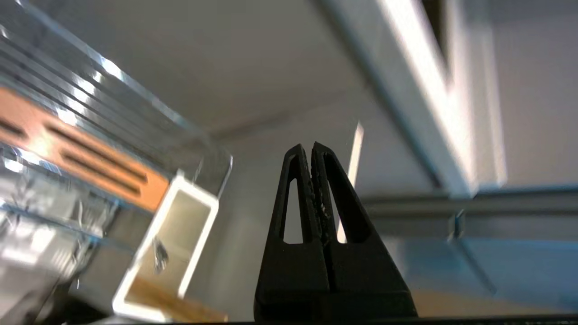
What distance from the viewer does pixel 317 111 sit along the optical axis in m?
0.476

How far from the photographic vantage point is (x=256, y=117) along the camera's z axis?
549 millimetres

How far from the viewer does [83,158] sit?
30.2 centimetres

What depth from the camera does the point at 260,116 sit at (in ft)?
1.781

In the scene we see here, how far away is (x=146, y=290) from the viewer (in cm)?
32.6

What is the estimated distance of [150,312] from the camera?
0.316 m

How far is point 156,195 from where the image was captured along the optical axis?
34.6 cm

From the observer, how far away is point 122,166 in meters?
0.325
